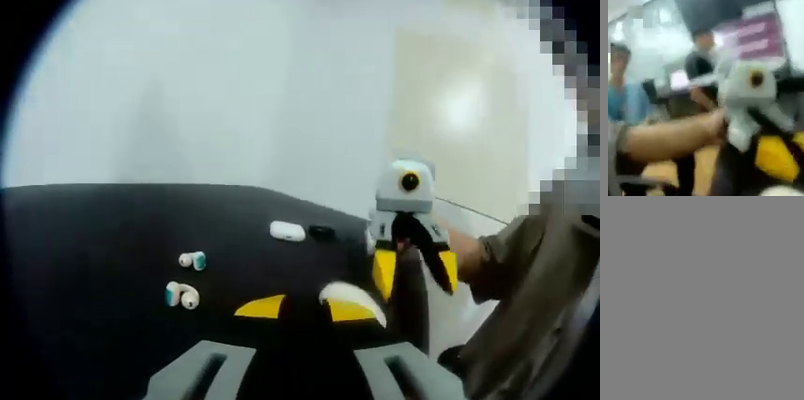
Need depth of the point at (731, 192) from the camera. Give it in inches. Just the number.
=> 7.5
What's the distance from my viewpoint to the point at (783, 130)? Give it in inches. Just the number.
=> 8.3
Which is the more faraway one, the point at (721, 89) or the point at (773, 171)?
=> point at (721, 89)
